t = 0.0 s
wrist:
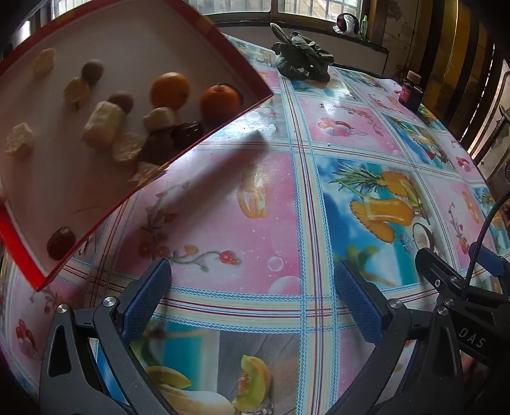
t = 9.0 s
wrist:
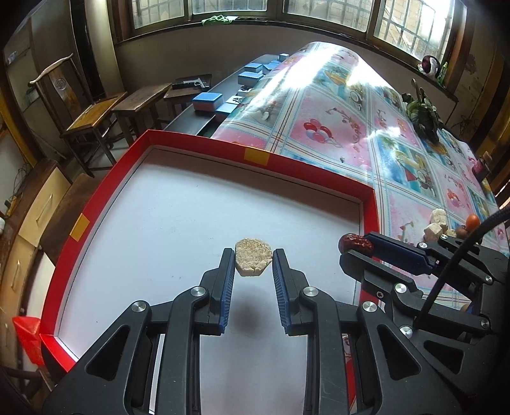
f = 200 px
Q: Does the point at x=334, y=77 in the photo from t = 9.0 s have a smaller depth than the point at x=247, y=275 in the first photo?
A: no
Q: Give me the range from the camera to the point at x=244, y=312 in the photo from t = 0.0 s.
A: ~9.9cm
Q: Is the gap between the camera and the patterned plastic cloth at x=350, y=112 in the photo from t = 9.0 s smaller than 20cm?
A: no
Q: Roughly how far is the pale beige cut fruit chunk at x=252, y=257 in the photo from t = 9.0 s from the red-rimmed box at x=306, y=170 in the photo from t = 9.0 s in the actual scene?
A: ~10.9cm
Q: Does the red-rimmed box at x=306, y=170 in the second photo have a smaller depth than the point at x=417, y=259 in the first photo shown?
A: no
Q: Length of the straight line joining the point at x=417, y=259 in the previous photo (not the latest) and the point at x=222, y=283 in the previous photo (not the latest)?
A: ~15.0cm
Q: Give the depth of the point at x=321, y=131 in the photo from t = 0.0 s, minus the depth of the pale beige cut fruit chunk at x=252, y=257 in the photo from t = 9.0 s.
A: 8.2cm
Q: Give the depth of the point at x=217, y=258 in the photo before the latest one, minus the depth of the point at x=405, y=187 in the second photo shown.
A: -10.5cm
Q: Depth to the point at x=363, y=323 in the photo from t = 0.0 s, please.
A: ~6.7cm
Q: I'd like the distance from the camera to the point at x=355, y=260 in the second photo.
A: ~10.8cm
